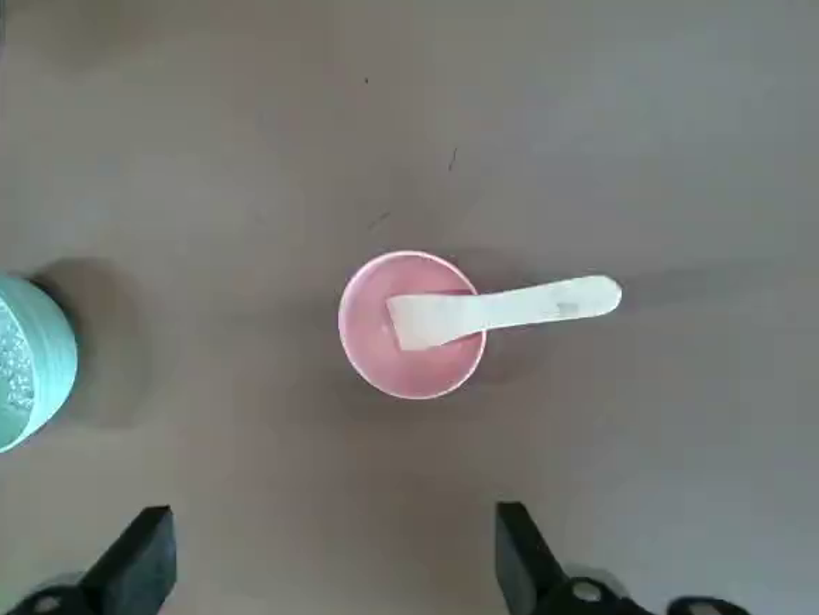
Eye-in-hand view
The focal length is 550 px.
> you're the gripper. is the light pink bowl at (429, 374) less than 400 millimeters from your fingertips?
Yes
